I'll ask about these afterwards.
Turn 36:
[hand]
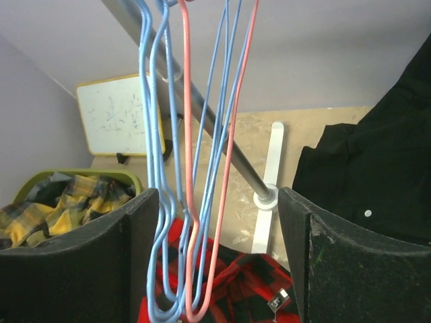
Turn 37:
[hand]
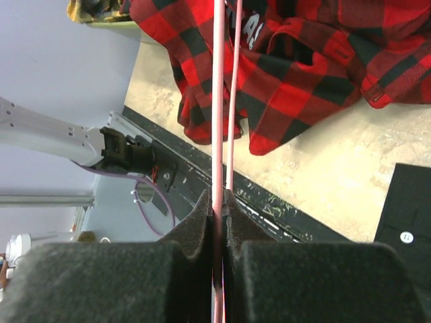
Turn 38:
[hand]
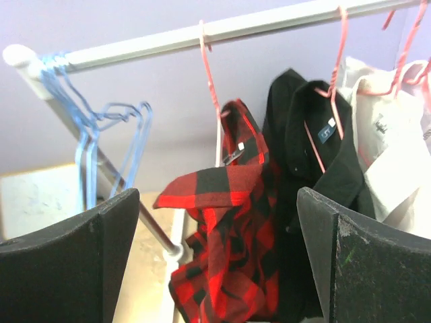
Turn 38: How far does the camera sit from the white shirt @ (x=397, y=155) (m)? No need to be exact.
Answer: About 0.26 m
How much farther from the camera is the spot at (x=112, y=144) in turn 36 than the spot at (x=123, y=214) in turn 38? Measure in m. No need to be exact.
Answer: 0.64 m
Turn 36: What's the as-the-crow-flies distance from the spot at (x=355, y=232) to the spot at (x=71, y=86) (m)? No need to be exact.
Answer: About 0.89 m
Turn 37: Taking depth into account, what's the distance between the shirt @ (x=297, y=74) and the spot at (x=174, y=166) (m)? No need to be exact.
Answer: About 0.33 m
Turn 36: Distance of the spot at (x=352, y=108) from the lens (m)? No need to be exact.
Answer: About 0.59 m
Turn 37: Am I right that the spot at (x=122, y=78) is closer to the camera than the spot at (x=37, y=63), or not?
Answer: No
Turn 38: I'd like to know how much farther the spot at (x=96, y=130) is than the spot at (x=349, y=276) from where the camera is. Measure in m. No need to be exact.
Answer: About 0.28 m
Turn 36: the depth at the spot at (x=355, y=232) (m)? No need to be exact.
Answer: About 0.08 m
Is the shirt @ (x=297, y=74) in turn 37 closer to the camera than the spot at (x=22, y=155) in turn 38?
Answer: Yes
